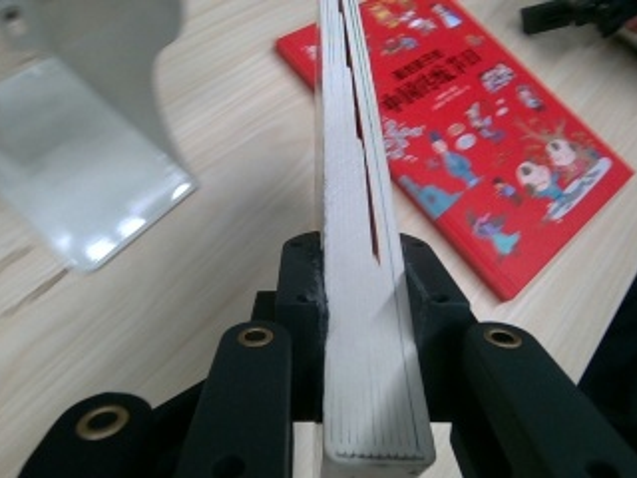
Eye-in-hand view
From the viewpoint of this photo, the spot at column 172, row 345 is 232 millimeters away.
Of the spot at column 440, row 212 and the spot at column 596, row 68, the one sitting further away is the spot at column 596, row 68.
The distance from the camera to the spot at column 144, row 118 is 251 millimeters.
